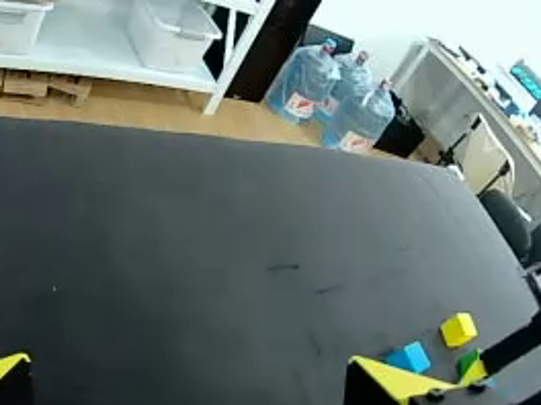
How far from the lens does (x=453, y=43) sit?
117.92 inches

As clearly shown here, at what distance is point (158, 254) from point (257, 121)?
5.923ft

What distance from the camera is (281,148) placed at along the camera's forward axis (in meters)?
0.57

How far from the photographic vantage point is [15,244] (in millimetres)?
279

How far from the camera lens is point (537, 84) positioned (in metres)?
2.80

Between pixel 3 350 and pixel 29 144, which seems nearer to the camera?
pixel 3 350

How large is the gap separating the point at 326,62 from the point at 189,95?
0.72 metres

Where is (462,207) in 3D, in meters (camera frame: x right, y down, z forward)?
(0.390, 0.010, 0.812)

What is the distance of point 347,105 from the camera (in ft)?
7.24

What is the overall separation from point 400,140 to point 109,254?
7.995 ft

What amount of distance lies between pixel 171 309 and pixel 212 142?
0.23 meters

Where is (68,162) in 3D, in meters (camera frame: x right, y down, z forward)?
(-0.181, -0.037, 0.359)

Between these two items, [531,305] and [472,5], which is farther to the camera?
[472,5]

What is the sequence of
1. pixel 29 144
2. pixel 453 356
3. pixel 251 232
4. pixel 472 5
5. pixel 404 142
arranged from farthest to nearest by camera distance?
pixel 472 5
pixel 404 142
pixel 453 356
pixel 251 232
pixel 29 144

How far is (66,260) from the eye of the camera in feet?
0.97

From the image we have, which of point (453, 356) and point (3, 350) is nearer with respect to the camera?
point (3, 350)

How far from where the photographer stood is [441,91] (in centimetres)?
305.6

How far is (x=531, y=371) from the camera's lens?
567mm

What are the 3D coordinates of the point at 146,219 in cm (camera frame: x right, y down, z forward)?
(-10.8, 1.5, 36.6)

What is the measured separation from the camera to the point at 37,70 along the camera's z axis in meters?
1.42

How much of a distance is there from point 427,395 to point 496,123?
3100 mm

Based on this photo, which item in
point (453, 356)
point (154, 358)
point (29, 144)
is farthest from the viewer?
point (453, 356)

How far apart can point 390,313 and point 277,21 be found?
5.456ft
